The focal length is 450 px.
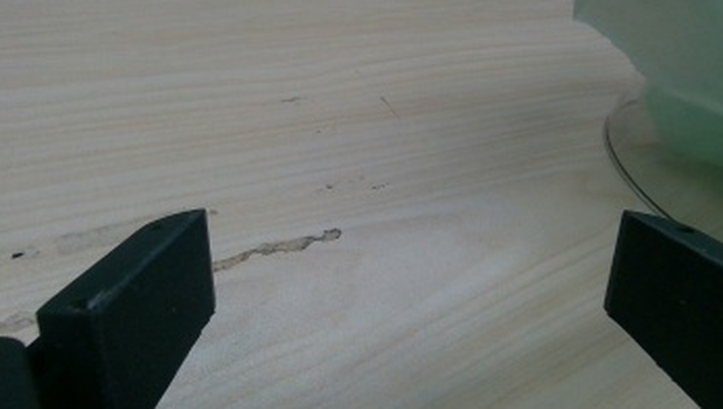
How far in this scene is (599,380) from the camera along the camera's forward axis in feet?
0.44

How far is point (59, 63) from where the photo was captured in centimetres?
20.5

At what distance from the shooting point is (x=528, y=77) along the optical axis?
263 millimetres

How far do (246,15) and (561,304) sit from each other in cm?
22.8

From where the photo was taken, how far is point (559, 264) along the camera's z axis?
0.544ft

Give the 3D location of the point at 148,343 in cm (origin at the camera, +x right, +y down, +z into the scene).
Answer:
(-3.3, 2.2, 7.1)

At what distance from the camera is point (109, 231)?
5.79 inches

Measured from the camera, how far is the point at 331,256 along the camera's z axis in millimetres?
153

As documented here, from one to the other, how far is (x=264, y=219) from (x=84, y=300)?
0.10 metres

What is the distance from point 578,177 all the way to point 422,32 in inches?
5.45

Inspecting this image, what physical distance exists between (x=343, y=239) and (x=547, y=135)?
0.13m

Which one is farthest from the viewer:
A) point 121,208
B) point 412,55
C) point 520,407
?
point 412,55

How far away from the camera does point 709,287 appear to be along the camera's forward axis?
0.07m

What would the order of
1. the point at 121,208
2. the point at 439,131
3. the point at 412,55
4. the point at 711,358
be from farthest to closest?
the point at 412,55
the point at 439,131
the point at 121,208
the point at 711,358

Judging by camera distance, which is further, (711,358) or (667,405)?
(667,405)

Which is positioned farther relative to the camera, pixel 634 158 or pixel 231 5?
pixel 231 5

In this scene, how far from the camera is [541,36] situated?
0.31 metres

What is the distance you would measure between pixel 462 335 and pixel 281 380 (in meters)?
0.06

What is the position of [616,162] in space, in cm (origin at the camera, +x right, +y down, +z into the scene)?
(12.4, -2.0, 21.6)

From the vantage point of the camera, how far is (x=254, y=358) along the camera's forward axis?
0.12 meters

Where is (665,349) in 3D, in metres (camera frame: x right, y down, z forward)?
(0.056, 0.027, 0.082)

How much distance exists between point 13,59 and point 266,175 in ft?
0.44
